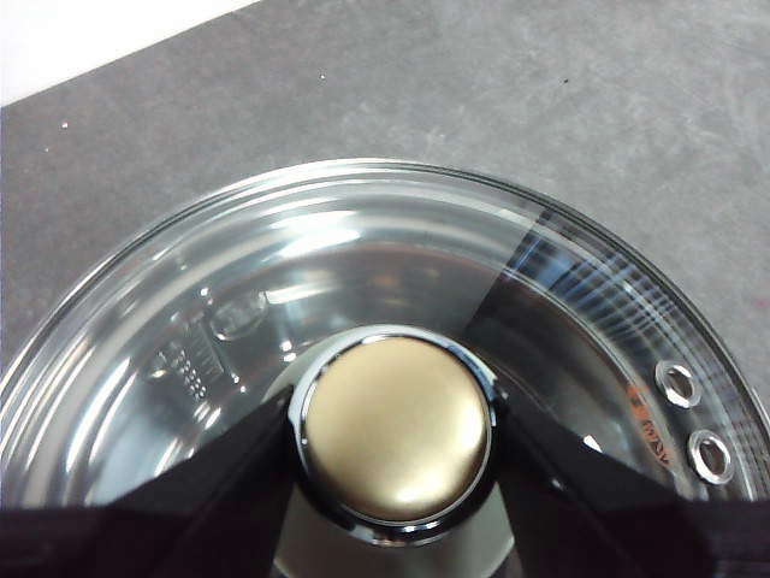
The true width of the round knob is 1.4 in.
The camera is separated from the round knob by 4.1 in.
